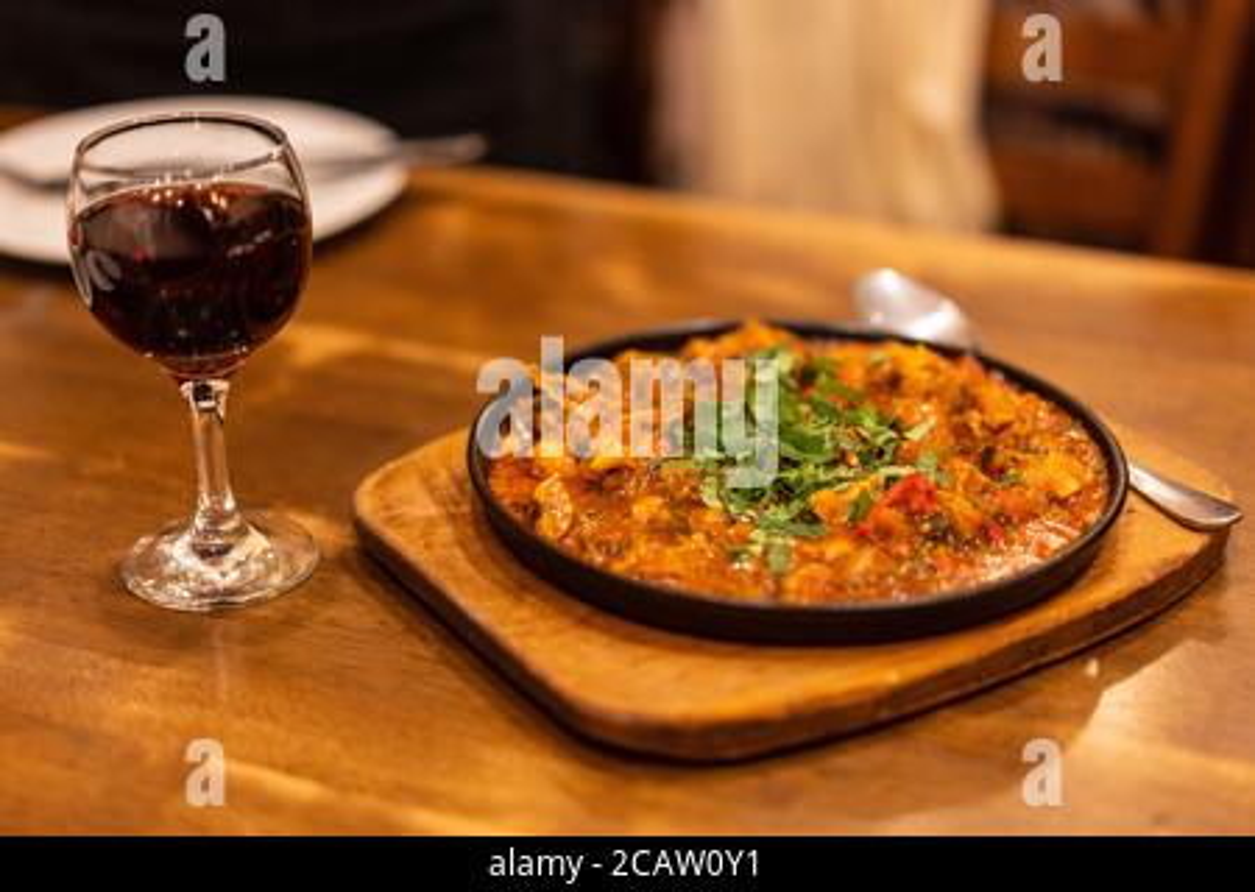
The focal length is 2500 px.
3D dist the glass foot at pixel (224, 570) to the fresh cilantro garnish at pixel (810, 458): 19.0 cm
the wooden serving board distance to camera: 72.0 cm
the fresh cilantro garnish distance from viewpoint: 79.9 cm
